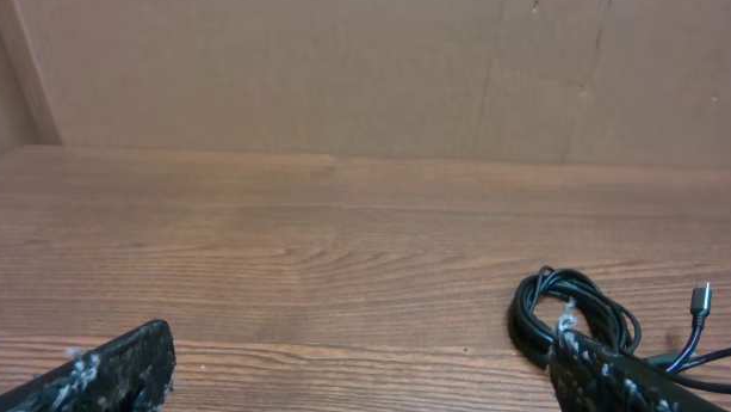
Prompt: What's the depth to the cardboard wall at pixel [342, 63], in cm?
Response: 56 centimetres.

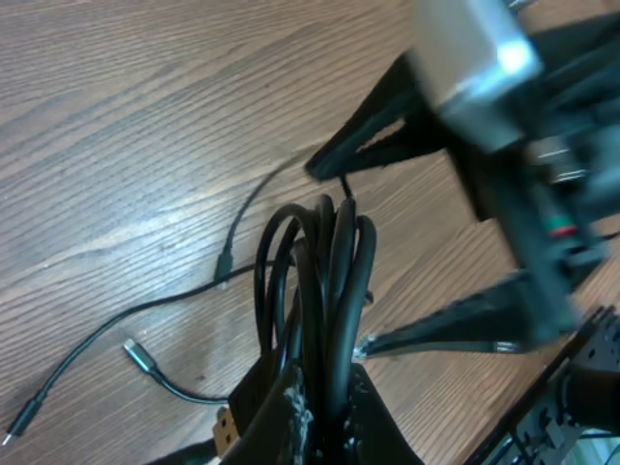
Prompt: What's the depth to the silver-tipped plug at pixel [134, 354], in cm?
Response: 33 centimetres.

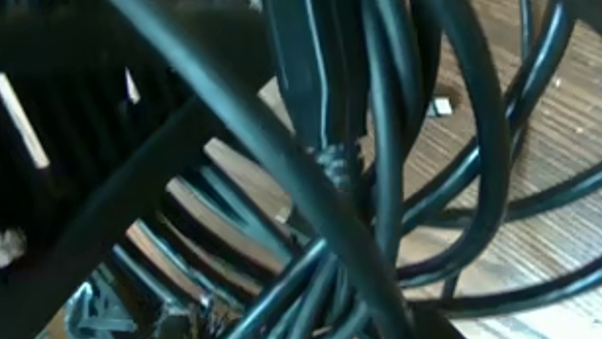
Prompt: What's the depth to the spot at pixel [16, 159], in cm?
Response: 11 centimetres.

